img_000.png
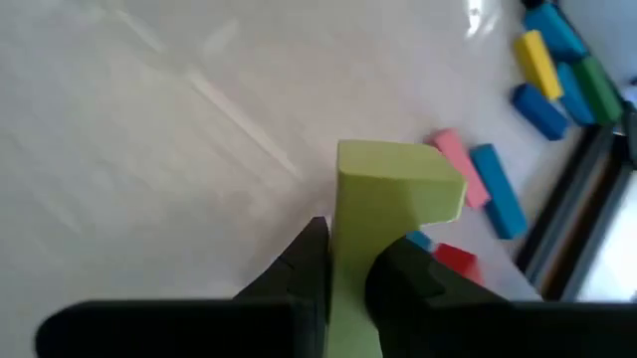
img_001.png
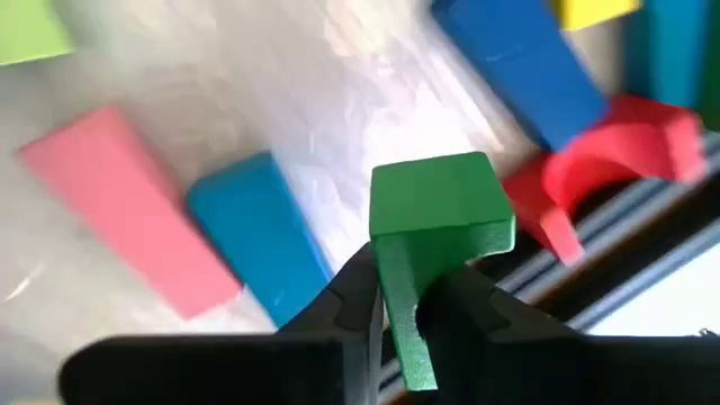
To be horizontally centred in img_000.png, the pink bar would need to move left.
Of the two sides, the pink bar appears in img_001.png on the left.
